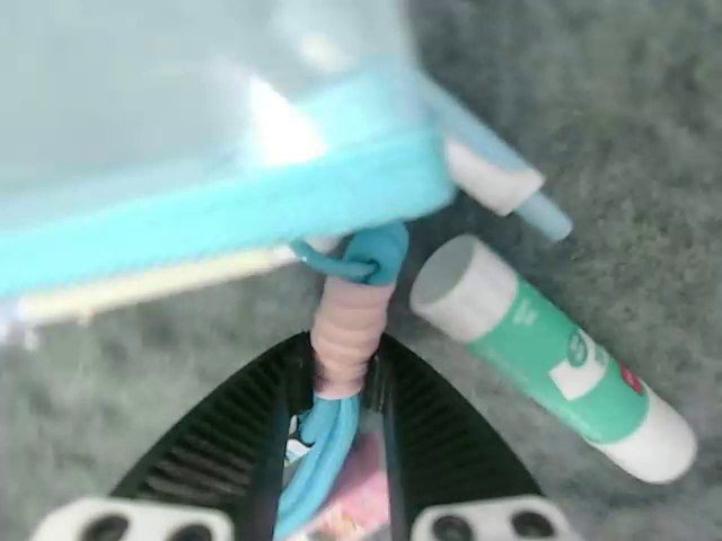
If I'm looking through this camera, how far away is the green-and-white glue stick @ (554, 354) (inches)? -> Estimated at 4.2 inches.
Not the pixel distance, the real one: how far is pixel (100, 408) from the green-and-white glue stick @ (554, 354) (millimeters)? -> It comes to 121 millimeters.
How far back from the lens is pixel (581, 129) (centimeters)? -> Depth: 10.0 centimeters.
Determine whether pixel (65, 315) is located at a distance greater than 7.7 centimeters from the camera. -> Yep
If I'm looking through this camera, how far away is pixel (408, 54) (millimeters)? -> The depth is 93 millimeters.
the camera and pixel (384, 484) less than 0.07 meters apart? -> Nope
